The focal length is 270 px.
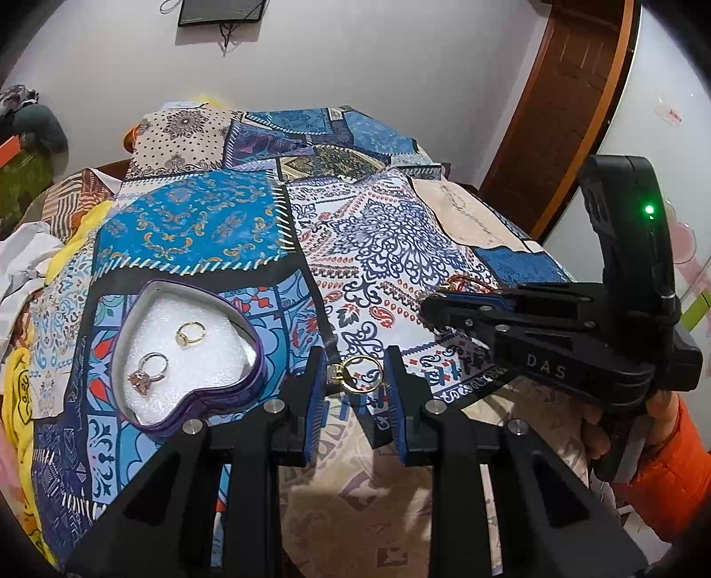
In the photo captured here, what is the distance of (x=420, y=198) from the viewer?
0.332 m

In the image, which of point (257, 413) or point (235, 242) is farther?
point (235, 242)

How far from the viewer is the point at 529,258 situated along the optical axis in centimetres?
31.4

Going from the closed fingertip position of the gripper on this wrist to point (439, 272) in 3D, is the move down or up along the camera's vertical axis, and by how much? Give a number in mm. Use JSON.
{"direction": "up", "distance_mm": 47}

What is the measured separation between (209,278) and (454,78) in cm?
193.7

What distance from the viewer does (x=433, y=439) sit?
0.223ft

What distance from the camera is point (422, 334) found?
0.177 m

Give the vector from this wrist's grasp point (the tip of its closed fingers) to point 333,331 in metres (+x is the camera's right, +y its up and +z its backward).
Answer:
(-0.013, 0.008, -0.034)

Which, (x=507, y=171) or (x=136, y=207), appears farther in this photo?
(x=507, y=171)

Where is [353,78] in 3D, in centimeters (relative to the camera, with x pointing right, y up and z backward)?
(-1.8, 115.3, -119.1)

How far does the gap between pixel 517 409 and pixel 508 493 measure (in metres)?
0.098

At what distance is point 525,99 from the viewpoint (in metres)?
1.406

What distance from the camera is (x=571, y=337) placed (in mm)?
91

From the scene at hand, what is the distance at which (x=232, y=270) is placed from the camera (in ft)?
0.739

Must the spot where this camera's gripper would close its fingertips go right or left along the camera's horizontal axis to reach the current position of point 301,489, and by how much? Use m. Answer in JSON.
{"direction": "left", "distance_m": 0.025}

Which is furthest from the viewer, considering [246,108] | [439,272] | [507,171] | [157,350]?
[507,171]

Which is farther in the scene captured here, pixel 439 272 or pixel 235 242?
pixel 235 242

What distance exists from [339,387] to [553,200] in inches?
52.86

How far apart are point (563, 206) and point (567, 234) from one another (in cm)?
13.7

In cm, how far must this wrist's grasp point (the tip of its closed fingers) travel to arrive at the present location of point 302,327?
6.2

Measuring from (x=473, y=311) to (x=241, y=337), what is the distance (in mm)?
137

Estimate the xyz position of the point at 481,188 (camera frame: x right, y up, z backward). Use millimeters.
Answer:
(1083, 851, -2074)

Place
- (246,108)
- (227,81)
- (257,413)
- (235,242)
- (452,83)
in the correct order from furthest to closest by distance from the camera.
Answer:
1. (452,83)
2. (246,108)
3. (227,81)
4. (235,242)
5. (257,413)

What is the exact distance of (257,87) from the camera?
3.443ft

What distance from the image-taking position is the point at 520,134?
1.544 metres

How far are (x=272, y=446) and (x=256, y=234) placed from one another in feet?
0.767

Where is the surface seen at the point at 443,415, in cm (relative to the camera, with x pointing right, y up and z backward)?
(2.6, -3.8, -7.3)
